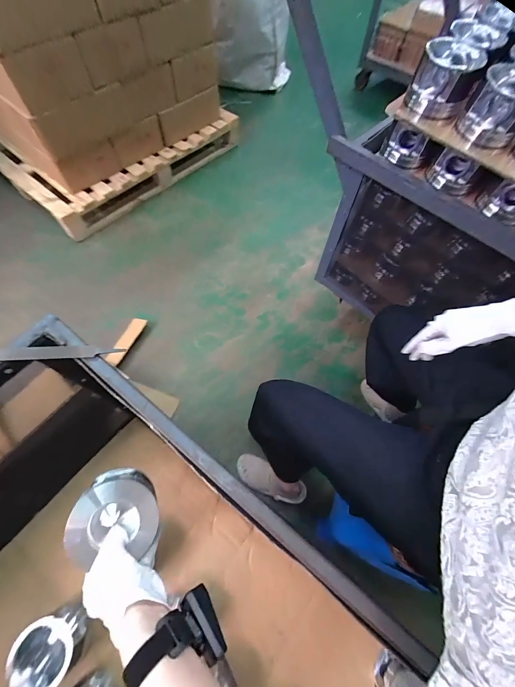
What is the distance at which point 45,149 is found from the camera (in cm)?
130.7

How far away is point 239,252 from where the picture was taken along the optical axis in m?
1.634

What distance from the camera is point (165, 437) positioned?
39.5 centimetres

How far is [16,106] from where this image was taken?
3.746 ft

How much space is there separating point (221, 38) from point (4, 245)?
1646 millimetres

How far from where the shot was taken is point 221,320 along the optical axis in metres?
1.326

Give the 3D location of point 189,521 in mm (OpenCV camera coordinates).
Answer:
(-181, 475, 769)

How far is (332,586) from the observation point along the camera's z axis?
325 mm

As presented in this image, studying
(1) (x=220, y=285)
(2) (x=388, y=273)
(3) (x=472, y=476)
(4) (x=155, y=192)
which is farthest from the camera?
(4) (x=155, y=192)

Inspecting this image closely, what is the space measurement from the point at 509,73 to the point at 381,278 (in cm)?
51.1

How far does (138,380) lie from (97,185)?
107.5cm

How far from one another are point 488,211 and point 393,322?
1.056ft

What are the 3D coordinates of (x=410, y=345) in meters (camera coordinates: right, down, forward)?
(0.278, 0.003, 0.525)

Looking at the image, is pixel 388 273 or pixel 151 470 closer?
pixel 151 470

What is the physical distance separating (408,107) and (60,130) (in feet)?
4.757

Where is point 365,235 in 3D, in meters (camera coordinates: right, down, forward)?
(0.337, -0.337, 0.903)

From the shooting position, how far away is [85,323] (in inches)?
54.51

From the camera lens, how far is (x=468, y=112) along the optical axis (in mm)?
543

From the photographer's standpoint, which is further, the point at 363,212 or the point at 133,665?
the point at 363,212

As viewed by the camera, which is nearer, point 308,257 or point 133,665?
point 133,665

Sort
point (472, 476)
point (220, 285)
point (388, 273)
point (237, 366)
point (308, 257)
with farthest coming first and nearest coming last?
point (308, 257) → point (220, 285) → point (237, 366) → point (388, 273) → point (472, 476)

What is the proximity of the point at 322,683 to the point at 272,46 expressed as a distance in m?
3.052

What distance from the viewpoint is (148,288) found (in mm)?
1403
